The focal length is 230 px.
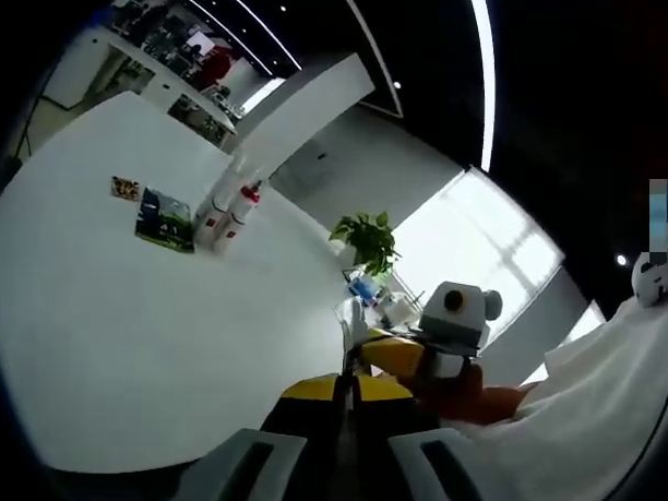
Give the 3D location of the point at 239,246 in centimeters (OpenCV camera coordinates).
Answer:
(-21.4, -1.2, 49.4)

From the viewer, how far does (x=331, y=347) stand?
0.485 metres

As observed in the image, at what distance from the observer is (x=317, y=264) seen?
891 mm

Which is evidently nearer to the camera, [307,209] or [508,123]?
[508,123]

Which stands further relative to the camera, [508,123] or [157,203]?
[508,123]

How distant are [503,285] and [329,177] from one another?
2646 mm

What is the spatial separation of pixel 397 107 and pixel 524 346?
136.64 inches

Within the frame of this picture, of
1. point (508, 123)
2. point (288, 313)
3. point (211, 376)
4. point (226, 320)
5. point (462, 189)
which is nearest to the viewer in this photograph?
point (211, 376)

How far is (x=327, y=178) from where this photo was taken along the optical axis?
3194 millimetres

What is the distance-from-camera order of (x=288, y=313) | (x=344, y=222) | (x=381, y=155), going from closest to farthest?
(x=288, y=313) < (x=344, y=222) < (x=381, y=155)

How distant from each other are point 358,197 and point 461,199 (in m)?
1.306

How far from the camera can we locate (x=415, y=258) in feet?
8.188

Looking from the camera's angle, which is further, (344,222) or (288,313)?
(344,222)

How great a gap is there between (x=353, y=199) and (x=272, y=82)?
4.187 m

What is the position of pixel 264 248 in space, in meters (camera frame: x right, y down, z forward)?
(-0.187, -0.007, 0.606)

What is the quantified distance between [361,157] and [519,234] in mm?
2308

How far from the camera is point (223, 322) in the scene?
28.7 centimetres

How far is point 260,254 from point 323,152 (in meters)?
3.223

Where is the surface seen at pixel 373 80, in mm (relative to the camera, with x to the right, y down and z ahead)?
(534, -2487, 2642)

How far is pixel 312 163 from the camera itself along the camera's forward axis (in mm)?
3388

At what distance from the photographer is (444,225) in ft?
8.038

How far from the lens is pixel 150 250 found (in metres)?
0.249

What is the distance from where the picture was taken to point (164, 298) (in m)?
0.223
